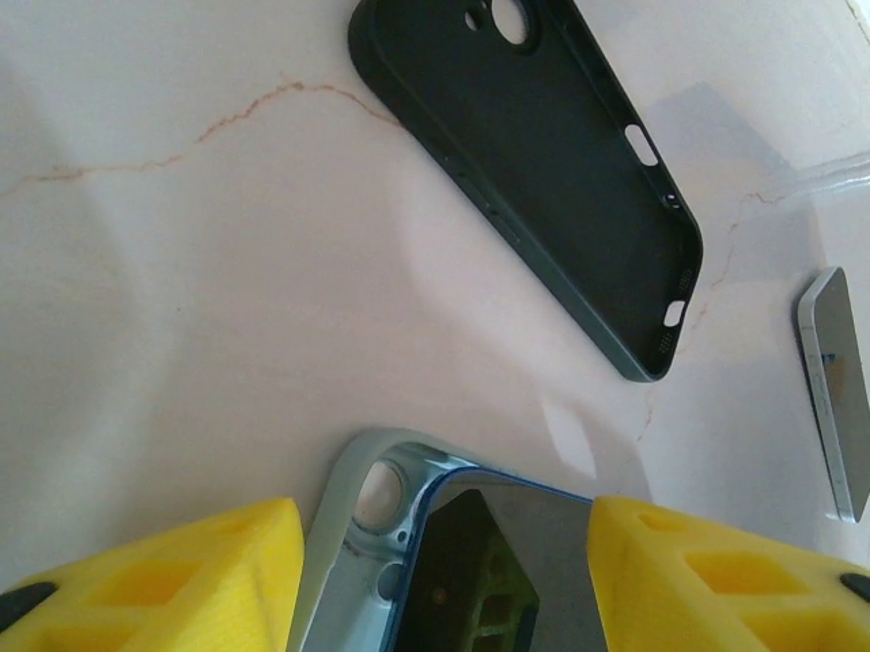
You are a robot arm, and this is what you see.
**Question:** Does the dark case near (544, 177) lie left or right of the jaws?
A) left
B) right
**Answer:** B) right

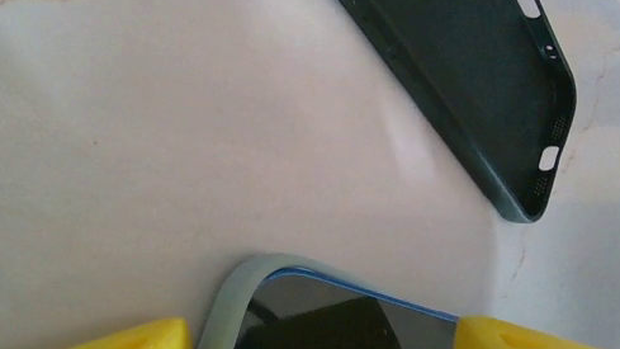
**Question:** Does the empty black case near (441, 5) lie left or right of the jaws?
A) left
B) right
**Answer:** B) right

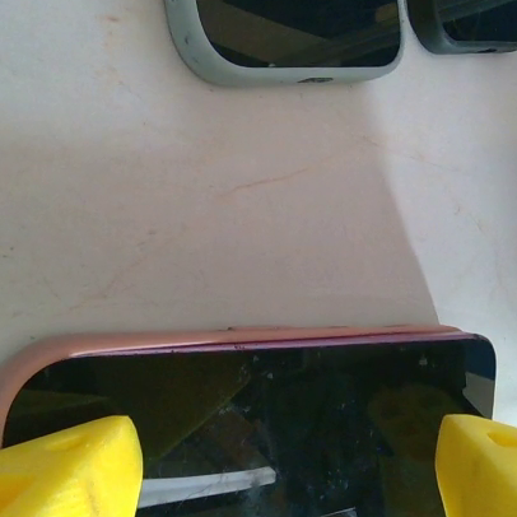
**Question:** Does the pink phone case near (8, 377) lie left or right of the jaws?
A) left
B) right
**Answer:** A) left

